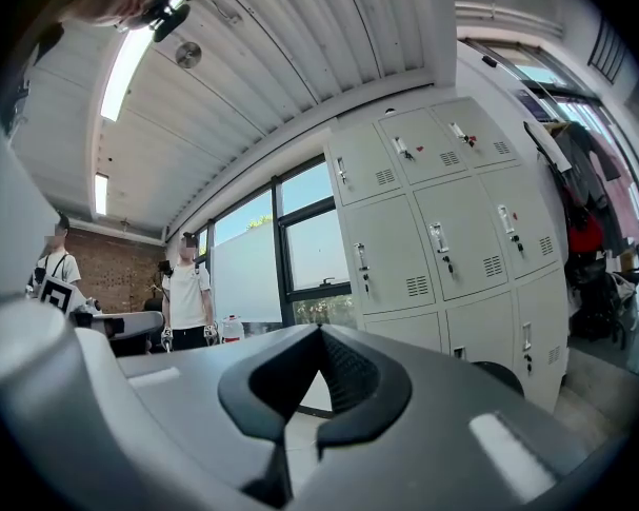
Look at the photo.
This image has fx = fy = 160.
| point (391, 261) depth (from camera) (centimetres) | 53.5 |
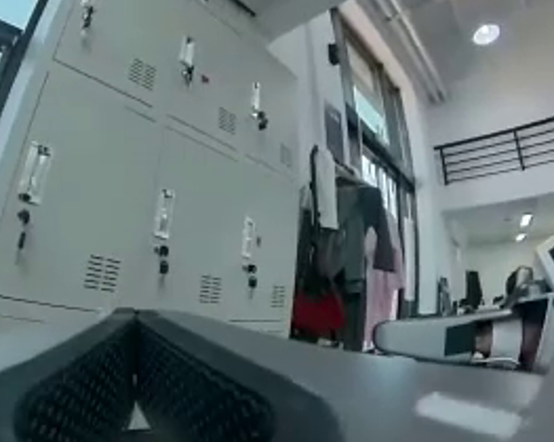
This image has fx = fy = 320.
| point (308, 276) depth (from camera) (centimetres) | 164.3 |
